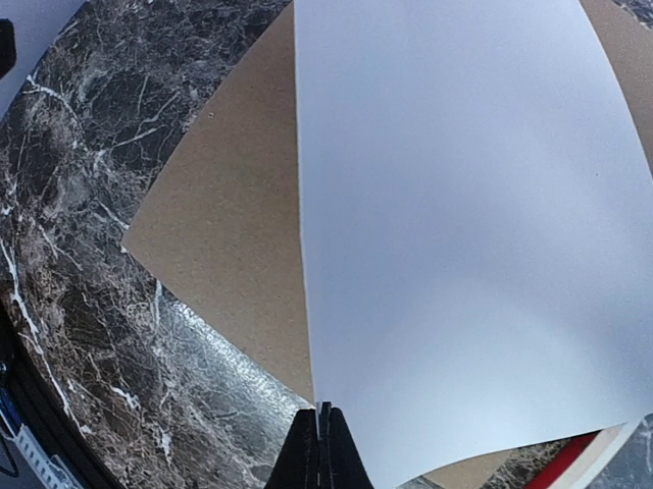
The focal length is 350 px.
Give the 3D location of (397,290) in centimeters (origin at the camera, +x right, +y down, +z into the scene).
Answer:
(4.5, 2.6, 19.2)

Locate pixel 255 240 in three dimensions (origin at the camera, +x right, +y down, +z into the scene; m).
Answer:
(-0.038, -0.003, 0.214)

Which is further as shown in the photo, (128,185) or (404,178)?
(128,185)

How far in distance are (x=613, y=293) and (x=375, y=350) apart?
161mm

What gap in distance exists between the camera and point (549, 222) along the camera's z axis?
0.179 m

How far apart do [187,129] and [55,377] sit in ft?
0.829

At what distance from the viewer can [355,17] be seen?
208 mm

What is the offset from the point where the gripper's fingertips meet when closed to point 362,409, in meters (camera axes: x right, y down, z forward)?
(0.026, 0.045, 0.096)

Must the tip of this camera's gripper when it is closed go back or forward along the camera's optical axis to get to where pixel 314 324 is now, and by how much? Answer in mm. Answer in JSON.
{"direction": "forward", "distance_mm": 107}

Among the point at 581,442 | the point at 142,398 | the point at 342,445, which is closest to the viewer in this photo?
the point at 342,445

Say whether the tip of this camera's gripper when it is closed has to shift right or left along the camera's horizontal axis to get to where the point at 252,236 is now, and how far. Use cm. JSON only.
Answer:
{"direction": "left", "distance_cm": 4.1}

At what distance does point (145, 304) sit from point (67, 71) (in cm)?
27.4

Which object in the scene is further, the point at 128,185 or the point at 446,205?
the point at 128,185

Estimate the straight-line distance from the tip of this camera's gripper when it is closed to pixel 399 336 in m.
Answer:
0.107

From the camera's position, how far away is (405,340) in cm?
18.9

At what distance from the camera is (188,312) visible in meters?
0.222

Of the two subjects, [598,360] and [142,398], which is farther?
[142,398]

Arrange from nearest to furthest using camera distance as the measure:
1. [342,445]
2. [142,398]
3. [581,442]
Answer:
[342,445] < [581,442] < [142,398]

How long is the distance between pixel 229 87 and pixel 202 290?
144 mm

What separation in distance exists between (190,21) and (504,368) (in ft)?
1.162

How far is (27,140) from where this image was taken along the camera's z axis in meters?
0.280

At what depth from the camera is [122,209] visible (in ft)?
0.792

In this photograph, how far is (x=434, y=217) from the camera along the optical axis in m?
0.191

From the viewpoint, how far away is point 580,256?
0.174 m

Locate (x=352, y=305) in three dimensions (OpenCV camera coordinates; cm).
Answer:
(2.0, 3.4, 19.7)

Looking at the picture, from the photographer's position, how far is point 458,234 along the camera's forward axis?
0.618 ft

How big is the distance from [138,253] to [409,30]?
244 millimetres
